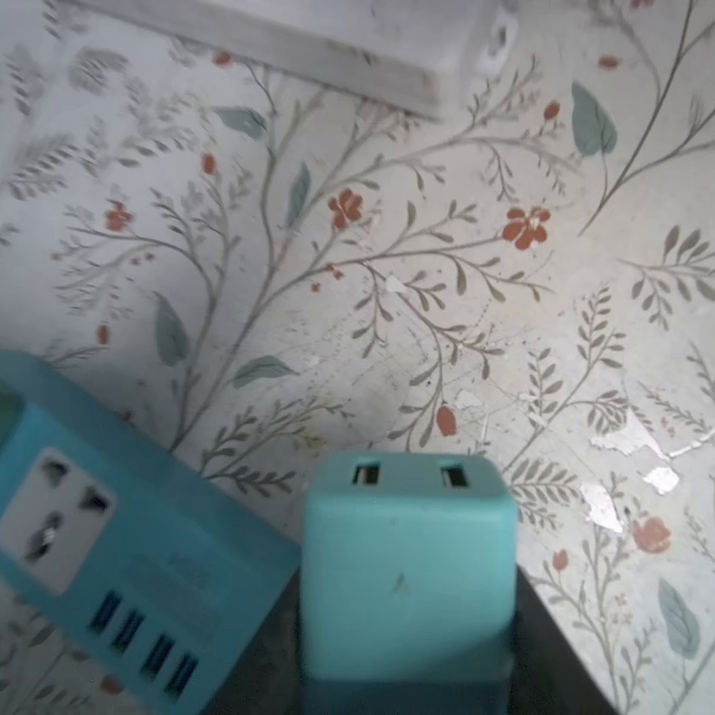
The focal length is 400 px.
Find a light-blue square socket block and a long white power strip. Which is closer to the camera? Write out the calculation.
Light-blue square socket block: pixel (410, 542), depth ≈ 7.1 cm
Long white power strip: pixel (406, 53), depth ≈ 14.7 cm
Comparison: 7.1 < 14.7
Closer: light-blue square socket block
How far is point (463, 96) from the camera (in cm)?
16.9
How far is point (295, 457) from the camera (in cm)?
15.8
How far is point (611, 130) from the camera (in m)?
0.165
